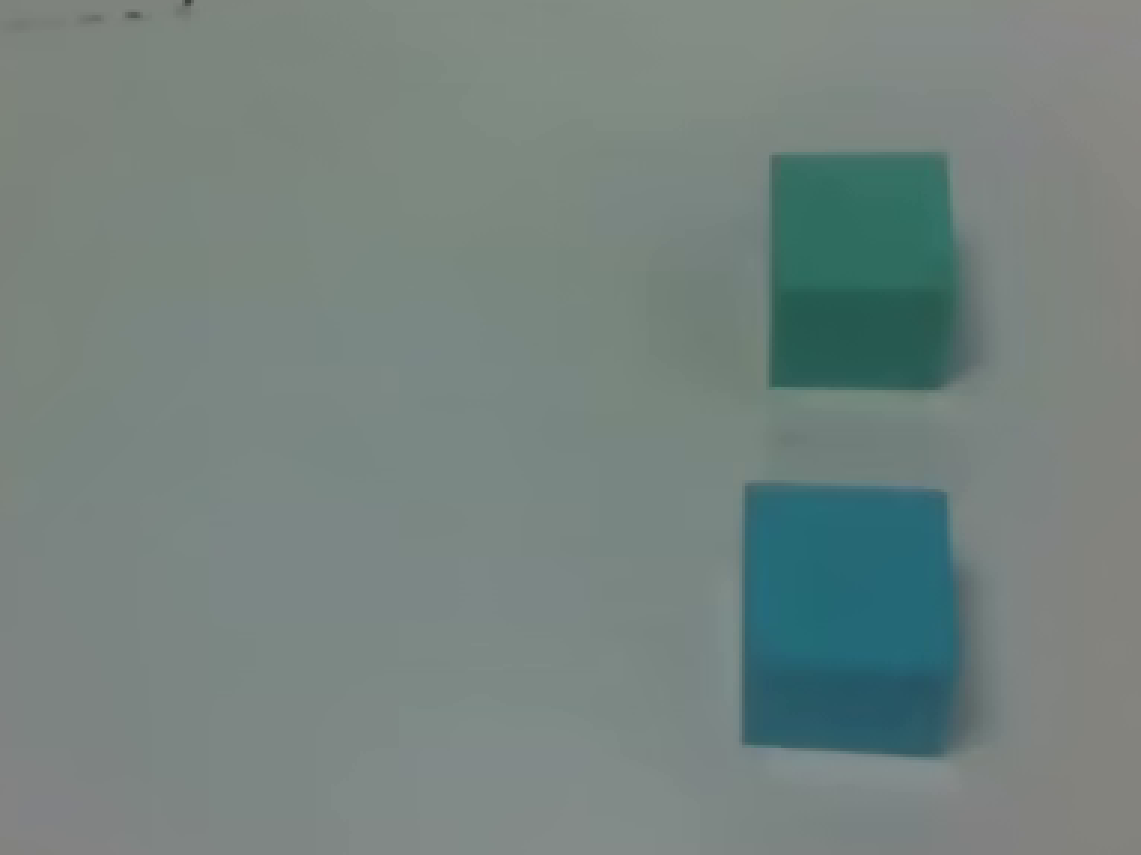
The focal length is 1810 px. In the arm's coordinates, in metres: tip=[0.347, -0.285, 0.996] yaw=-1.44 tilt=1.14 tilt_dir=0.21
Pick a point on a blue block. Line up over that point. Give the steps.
Blue block: at (844, 615)
Going straight down, the gripper lands: below the image
Gap right in the image ≈ 0.060 m
Gap up in the image ≈ 0.137 m
Image right, in the arm's axes = (cos(yaw), sin(yaw)) = (cos(-1.44), sin(-1.44)) = (0.130, -0.991)
Image up, in the arm's axes = (-sin(yaw), cos(yaw)) = (0.991, 0.130)
Move = gap right · image right + gap up · image up = 0.060 · (0.130, -0.991) + 0.137 · (0.991, 0.130) = (0.144, -0.042) m
Target = tip + move = (0.347, -0.285) + (0.144, -0.042) = (0.491, -0.327) m
Distance to move = √(0.144² + (-0.042)²) = 0.150 m
Lined up already (within 0.02 m)? 0.150 ≥ 0.02, so no
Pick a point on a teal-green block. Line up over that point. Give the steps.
Teal-green block: at (859, 269)
Going straight down, the gripper lands: below the image
Gap right in the image ≈ 0.079 m
Gap up in the image ≈ 0.226 m
Image right, in the arm's axes = (cos(yaw), sin(yaw)) = (cos(-1.44), sin(-1.44)) = (0.130, -0.991)
Image up, in the arm's axes = (-sin(yaw), cos(yaw)) = (0.991, 0.130)
Move = gap right · image right + gap up · image up = 0.079 · (0.130, -0.991) + 0.226 · (0.991, 0.130) = (0.234, -0.049) m
Target = tip + move = (0.347, -0.285) + (0.234, -0.049) = (0.581, -0.334) m
Distance to move = √(0.234² + (-0.049)²) = 0.239 m
Lined up already (within 0.02 m)? 0.239 ≥ 0.02, so no
